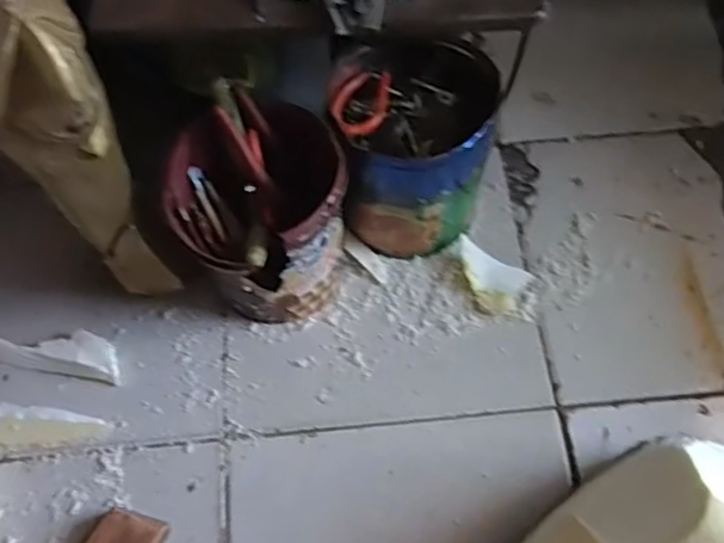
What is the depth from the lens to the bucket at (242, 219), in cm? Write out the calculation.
Edge pixels: (247, 90), (248, 319)
Physical size across the view ≈ 20.3 cm
Apparent size = √((248 - 247)² + (319 - 90)²) = 229 px
Focal length ≈ 680 px
Depth = focal length × physical size / apparent size = 680 × 20.3 / 229 = 60.3 cm
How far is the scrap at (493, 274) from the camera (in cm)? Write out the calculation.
Edge pixels: (453, 247), (527, 292)
Physical size across the view ≈ 8.4 cm
Apparent size = √((527 - 453)² + (292 - 247)²) = 87 px
Depth = focal length × physical size / apparent size = 680 × 8.4 / 87 = 65.7 cm
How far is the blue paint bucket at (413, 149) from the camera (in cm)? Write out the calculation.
Edge pixels: (410, 38), (410, 259)
Physical size across the view ≈ 20.8 cm
Apparent size = 259 - 38 = 221 px
Depth = focal length × physical size / apparent size = 680 × 20.8 / 221 = 64.0 cm
